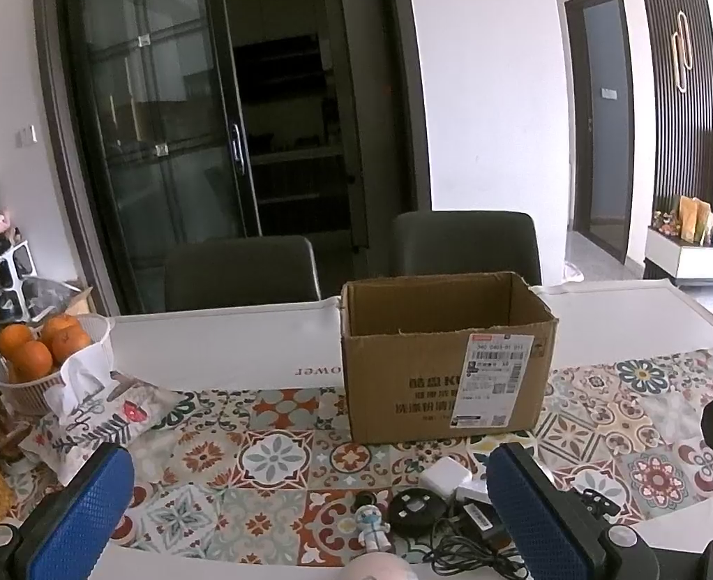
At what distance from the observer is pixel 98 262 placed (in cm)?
174.9

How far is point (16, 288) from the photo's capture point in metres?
1.541

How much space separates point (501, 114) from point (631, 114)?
69.44 inches

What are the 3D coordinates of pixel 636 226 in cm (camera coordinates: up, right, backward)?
(49.0, 202.2, -259.2)

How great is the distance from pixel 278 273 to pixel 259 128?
2.451 metres

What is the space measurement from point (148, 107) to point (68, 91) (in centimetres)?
42.3

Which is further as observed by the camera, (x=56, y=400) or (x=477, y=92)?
(x=477, y=92)

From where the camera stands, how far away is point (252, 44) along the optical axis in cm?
260.7

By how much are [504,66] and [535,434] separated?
4.698 ft

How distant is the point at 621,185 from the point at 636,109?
93.1 cm

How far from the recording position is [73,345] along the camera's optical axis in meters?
0.577

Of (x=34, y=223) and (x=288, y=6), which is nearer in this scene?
(x=34, y=223)

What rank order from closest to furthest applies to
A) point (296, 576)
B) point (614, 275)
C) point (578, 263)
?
point (296, 576), point (614, 275), point (578, 263)

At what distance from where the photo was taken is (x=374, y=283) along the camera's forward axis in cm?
56.5

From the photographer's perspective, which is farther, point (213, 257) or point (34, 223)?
point (34, 223)

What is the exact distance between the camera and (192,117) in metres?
1.590

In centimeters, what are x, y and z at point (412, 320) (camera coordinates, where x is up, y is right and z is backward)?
(-4.0, 7.7, -58.3)

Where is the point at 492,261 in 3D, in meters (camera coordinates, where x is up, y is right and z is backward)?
(0.073, 0.331, -1.012)

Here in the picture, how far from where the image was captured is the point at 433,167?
157.2 cm

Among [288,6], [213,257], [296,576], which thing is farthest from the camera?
[288,6]

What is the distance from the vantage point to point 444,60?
1.410 metres

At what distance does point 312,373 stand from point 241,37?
2.795m

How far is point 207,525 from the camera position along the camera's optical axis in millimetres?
387
